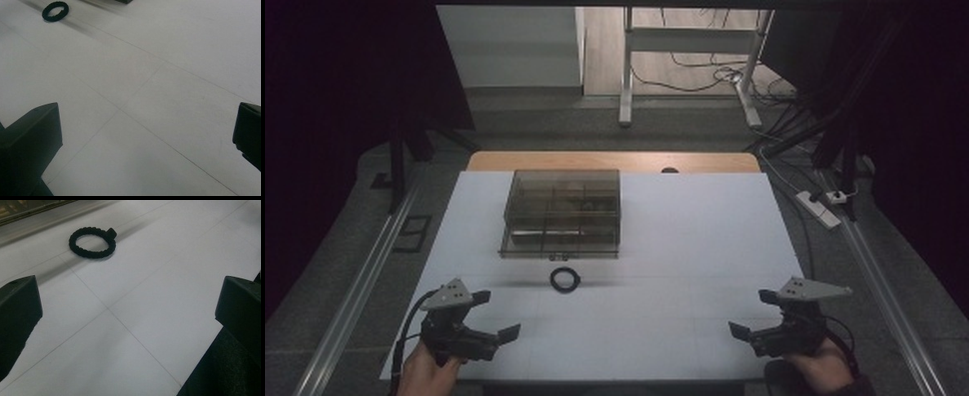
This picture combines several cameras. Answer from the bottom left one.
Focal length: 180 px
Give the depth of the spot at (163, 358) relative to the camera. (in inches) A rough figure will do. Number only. 7
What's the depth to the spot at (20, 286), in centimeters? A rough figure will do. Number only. 7
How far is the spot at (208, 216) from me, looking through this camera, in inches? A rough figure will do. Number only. 14
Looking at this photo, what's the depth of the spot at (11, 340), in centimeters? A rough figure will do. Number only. 6
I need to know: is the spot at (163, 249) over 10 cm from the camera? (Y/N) Y
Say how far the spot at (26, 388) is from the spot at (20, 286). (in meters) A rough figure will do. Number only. 0.10
